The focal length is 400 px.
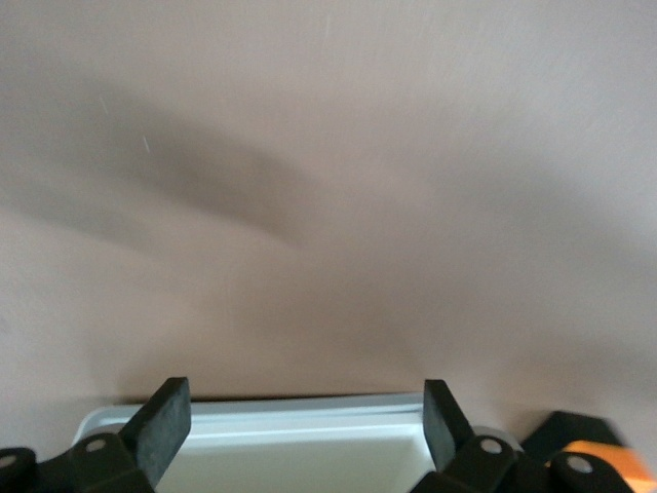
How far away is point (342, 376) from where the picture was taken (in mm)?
328

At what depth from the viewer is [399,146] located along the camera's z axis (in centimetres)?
22.2

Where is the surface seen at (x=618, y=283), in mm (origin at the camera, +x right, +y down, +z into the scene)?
(217, 25, 298)

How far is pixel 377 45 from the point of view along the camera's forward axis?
0.631 feet

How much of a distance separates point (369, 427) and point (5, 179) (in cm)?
30.0

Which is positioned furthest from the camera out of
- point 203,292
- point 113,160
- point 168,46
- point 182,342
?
point 182,342

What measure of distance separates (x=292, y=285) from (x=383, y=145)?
11.0 cm

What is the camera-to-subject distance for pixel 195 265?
0.831ft

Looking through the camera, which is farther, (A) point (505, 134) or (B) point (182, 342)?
(B) point (182, 342)

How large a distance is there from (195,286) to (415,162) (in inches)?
6.29

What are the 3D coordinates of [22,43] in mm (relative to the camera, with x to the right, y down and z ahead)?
(-139, -93, 178)

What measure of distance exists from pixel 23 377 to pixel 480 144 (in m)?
0.356

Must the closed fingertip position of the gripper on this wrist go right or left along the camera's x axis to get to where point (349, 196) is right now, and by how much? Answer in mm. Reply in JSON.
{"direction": "right", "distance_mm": 21}

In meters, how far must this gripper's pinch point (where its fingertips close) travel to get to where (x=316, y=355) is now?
0.148

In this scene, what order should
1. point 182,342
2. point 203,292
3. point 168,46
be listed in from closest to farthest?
point 168,46 → point 203,292 → point 182,342

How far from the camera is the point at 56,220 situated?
8.93 inches

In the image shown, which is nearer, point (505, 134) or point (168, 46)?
point (168, 46)

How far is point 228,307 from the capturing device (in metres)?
0.275

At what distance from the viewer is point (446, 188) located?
0.239m

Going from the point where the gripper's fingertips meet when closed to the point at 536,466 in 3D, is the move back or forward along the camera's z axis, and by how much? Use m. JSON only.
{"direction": "back", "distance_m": 0.060}

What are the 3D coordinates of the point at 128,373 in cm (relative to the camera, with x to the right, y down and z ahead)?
(-15.5, 9.3, 30.1)

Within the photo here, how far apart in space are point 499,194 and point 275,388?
227mm

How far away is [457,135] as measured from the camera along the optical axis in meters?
0.221

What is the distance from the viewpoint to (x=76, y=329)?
27.3 centimetres

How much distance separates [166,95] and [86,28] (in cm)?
4.1

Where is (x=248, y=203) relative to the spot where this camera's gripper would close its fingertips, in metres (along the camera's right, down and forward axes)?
(-0.038, -0.090, 0.069)

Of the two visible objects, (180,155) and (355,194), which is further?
(355,194)
